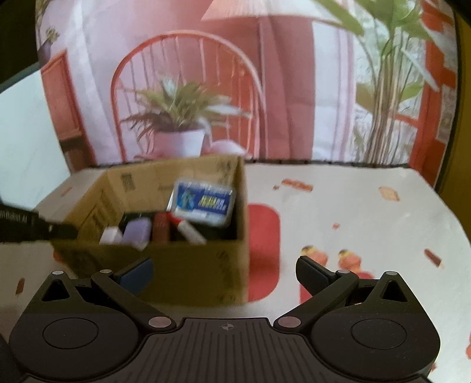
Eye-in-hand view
Query: How far is the box from me, looking through this camera? No need to be exact. Tell me briefly.
Result: 168 millimetres from the camera.
Query: Before I go further, how long is the labelled case? No need to be exact. Answer in a sentence.
Result: It's 80 millimetres long.
Query: I'm about to grab the labelled case. How wide is it? No need to be exact. Tell me briefly.
Result: 54 millimetres wide.
Query: Estimate how far the labelled case at (203, 203) lies from the table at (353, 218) in the physical scene. No need to be exact. Tell me briefly.
Result: About 232 millimetres, straight-line.
